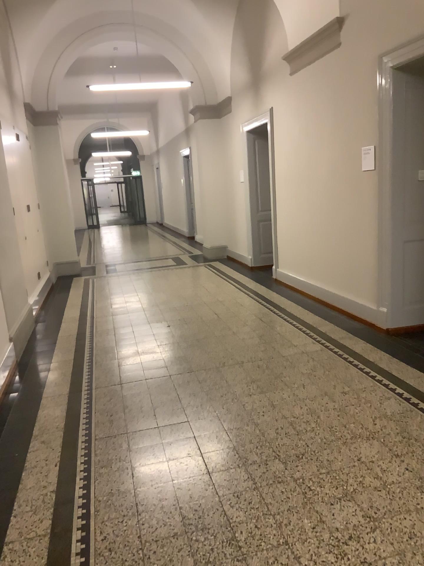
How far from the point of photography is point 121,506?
230 centimetres

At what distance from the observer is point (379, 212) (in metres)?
4.27

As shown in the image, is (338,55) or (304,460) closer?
(304,460)

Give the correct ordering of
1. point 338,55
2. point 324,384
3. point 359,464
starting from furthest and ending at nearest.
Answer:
point 338,55
point 324,384
point 359,464

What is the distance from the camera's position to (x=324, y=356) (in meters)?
4.02

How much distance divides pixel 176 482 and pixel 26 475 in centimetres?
87

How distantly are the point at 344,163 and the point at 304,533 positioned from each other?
12.2ft

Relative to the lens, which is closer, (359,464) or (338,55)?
(359,464)

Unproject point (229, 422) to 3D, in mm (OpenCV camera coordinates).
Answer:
(120, 936, 3033)

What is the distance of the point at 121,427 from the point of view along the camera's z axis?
10.1ft

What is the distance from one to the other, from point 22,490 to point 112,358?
1.87 meters

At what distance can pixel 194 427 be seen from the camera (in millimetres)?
3006

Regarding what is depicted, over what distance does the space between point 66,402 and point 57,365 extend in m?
0.83

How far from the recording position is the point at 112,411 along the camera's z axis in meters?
3.29

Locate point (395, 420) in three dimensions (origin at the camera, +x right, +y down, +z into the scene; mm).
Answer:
(1141, 887, 2916)

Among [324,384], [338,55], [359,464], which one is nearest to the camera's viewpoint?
[359,464]

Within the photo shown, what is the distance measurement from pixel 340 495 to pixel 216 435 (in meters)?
0.86

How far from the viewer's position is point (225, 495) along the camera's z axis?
7.63ft

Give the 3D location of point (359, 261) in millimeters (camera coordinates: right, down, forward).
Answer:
(1527, -163, 4828)

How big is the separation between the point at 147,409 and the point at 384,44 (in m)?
3.60

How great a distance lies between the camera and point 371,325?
470 cm

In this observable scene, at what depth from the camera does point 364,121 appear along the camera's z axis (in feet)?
14.6
